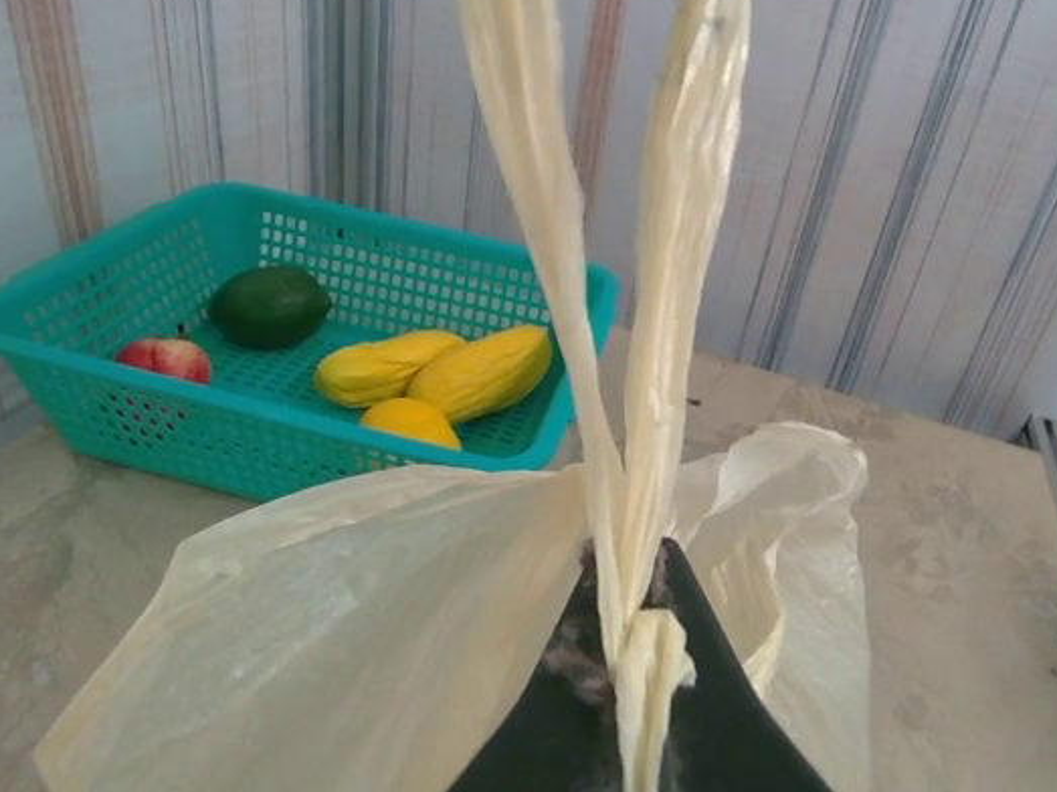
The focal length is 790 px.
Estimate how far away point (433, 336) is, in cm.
60.7
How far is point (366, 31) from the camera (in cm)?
76.5
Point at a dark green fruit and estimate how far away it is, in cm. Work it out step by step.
Position in the image: (269, 308)
Edge pixels: (234, 343), (306, 271)
Size in the image = √((306 − 234)² + (343 − 271)²) = 102 px
Actual size ≈ 7.7 cm
Distance from the camera = focal length × actual size ÷ size in the image = 790 × 7.7 ÷ 102 = 59.6 cm
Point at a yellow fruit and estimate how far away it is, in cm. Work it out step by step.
Position in the image: (479, 378)
Edge pixels: (470, 344), (494, 410)
Size in the image = √((494 − 470)² + (410 − 344)²) = 70 px
Actual size ≈ 5.2 cm
Distance from the camera = focal length × actual size ÷ size in the image = 790 × 5.2 ÷ 70 = 58.7 cm
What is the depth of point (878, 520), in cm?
57.9
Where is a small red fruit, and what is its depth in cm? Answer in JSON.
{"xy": [160, 354], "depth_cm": 52.0}
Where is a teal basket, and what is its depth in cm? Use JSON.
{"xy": [255, 435], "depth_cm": 43.7}
